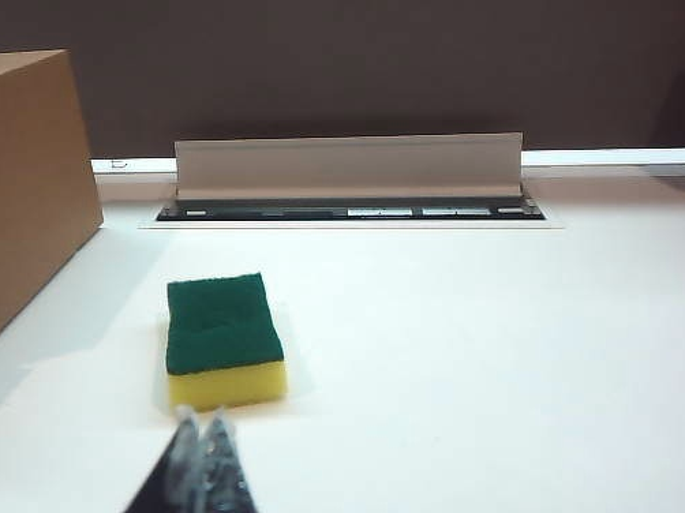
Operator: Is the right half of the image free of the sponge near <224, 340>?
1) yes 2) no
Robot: 1
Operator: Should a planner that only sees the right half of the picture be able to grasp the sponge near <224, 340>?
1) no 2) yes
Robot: 1
